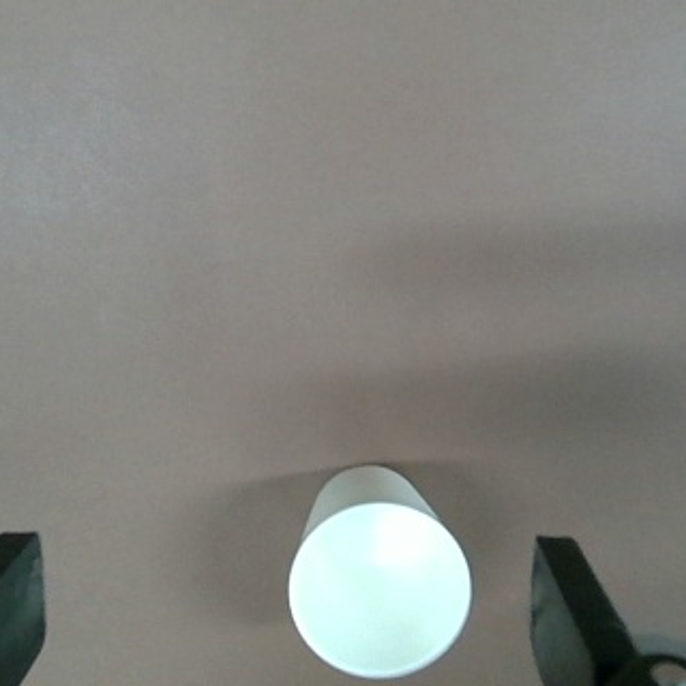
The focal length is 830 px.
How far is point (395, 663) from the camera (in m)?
0.343
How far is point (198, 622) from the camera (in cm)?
43.2
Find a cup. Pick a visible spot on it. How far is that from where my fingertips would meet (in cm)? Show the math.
Where the fingertips would meet: pixel (286, 580), depth ~ 16.4 cm
Cup: pixel (382, 573), depth ~ 34.5 cm
Ahead = object depth - fingertip depth = 34.5 - 16.4 = 18.1 cm
Right of the fingertips ~ 2.8 cm
Down from the fingertips ~ 6.5 cm
Total distance = sqrt(ahead**2 + right**2 + down**2) = sqrt(18.1**2 + 2.8**2 + 6.5**2) = 19.4 cm
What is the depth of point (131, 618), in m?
0.429
